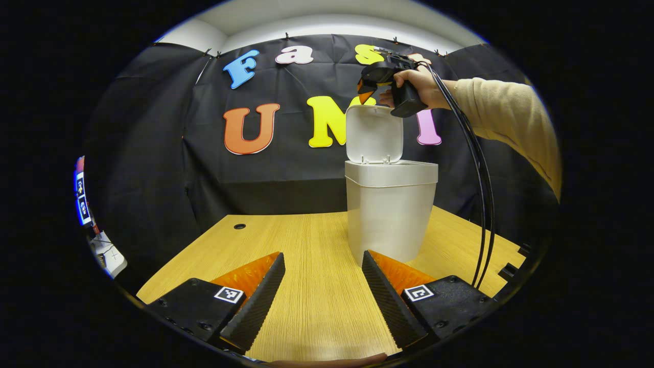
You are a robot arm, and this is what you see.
point (395, 135) z-depth: 42 centimeters
point (395, 135) to the wooden table at (306, 286) dist: 50 centimeters
nearer the camera, point (393, 139) or point (283, 305): Point (283, 305)
lens-to-wooden table at (306, 286) distance: 29 centimeters
viewer distance to point (239, 111): 64 centimeters
straight-line distance point (211, 94) to the white desktop bin at (391, 214): 103 centimeters
